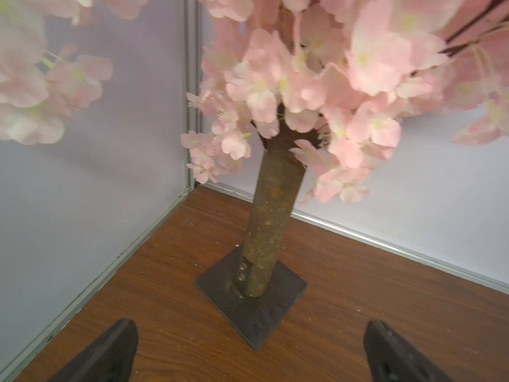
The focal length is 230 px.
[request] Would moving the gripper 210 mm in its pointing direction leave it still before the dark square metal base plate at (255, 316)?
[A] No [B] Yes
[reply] [A] No
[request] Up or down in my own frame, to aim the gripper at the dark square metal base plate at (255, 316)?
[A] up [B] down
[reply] [B] down
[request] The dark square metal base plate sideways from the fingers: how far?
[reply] 9 mm right
